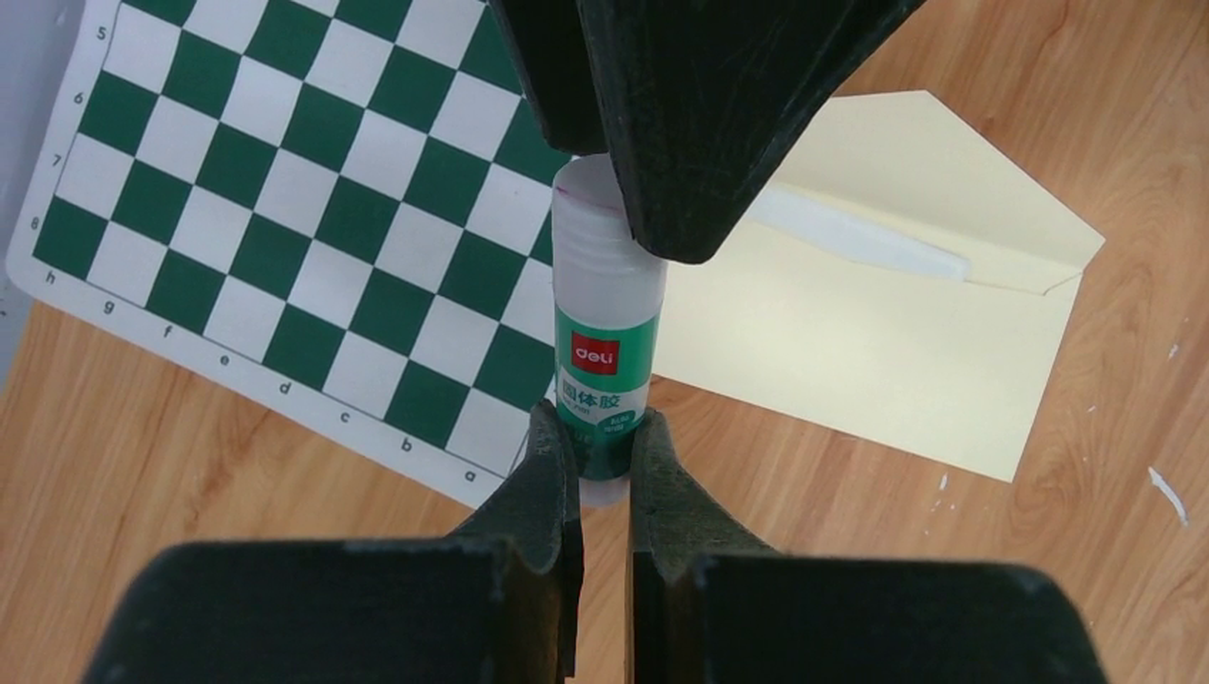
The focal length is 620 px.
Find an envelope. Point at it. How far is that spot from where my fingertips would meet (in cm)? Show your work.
Where the fingertips would meet: pixel (609, 420), depth ≈ 14.9 cm
Envelope: pixel (870, 314), depth ≈ 30.6 cm
Ahead = object depth − fingertip depth = 30.6 − 14.9 = 15.7 cm
Right of the fingertips ≈ 12.8 cm
Down from the fingertips ≈ -3.4 cm
Straight-line distance = √(ahead² + right² + down²) = √(15.7² + 12.8² + (-3.4)²) = 20.5 cm
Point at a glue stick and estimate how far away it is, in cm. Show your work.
Position in the image: (610, 277)
Edge pixels: (606, 155), (615, 500)
Span in the image = √((615 − 606)² + (500 − 155)²) = 345 px
Actual span ≈ 5.3 cm
Distance from the camera = focal length × actual span ÷ span in the image = 620 × 5.3 ÷ 345 = 9.5 cm
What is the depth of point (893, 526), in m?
0.310
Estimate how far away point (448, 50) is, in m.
0.318
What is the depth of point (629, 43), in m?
0.063
